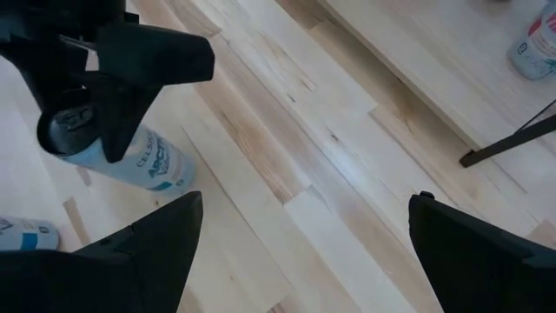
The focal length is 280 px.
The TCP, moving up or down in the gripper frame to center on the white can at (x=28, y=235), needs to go 0.128 metres down.
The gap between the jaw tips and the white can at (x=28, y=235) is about 0.353 metres.
